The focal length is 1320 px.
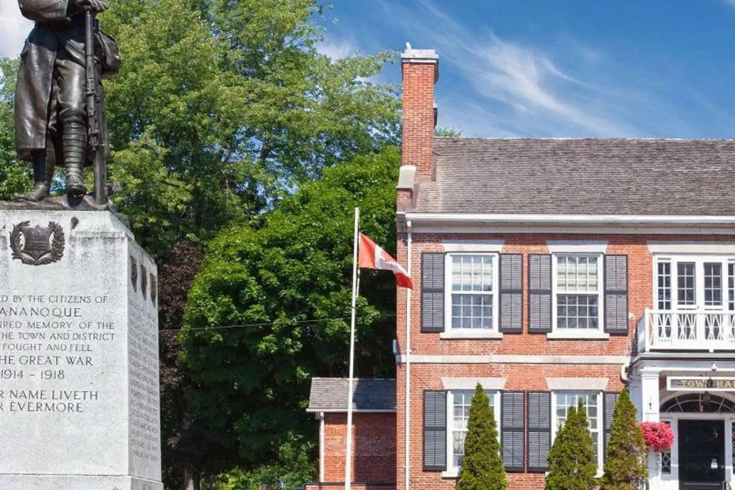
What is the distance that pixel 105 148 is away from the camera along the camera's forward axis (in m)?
10.7

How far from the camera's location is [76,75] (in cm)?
1044

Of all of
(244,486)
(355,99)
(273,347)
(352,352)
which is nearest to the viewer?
(352,352)

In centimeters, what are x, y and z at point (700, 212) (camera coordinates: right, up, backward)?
(794, 78, -3124)

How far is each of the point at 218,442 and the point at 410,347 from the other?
971 centimetres

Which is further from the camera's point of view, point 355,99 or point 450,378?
point 355,99

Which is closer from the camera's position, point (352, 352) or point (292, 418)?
point (352, 352)

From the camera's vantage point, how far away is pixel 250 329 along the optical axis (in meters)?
36.5

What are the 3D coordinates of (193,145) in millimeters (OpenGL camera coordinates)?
(-5536, 3185, -42852)

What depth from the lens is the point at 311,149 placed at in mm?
44629

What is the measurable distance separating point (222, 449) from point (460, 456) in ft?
36.5

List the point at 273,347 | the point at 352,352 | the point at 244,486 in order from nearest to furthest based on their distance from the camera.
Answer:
the point at 352,352 → the point at 273,347 → the point at 244,486

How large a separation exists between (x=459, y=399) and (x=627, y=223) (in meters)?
5.73

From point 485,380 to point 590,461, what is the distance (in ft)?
10.9

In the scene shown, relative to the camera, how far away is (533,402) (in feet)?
101

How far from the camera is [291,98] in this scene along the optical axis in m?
43.9

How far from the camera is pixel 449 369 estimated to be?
31051mm

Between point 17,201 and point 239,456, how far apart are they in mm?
30557

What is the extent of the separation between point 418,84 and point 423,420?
8565mm

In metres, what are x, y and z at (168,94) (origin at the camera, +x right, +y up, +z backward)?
(-6.12, 4.63, -41.42)

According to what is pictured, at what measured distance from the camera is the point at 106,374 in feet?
31.2

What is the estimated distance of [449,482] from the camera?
30568mm

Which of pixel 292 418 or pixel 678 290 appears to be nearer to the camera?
pixel 678 290
